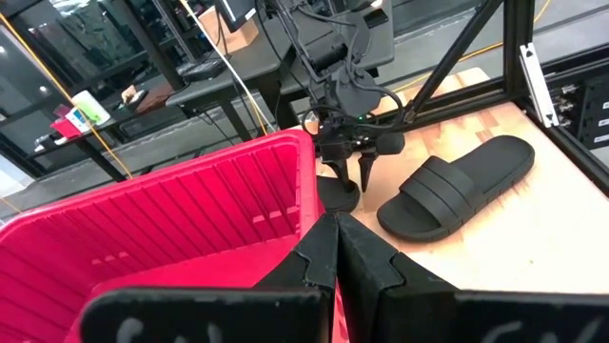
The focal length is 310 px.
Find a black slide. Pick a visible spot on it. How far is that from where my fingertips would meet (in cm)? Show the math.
Where the fingertips would meet: pixel (335, 228), depth ≈ 11.0 cm
Black slide: pixel (449, 190), depth ≈ 45.5 cm
Ahead = object depth - fingertip depth = 45.5 - 11.0 = 34.5 cm
Right of the fingertips ≈ 20.1 cm
Down from the fingertips ≈ 0.4 cm
Total distance = √(ahead² + right² + down²) = √(34.5² + 20.1² + 0.4²) = 39.9 cm
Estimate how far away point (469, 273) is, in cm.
41.5
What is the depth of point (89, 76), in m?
3.557
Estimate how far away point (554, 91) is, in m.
0.628
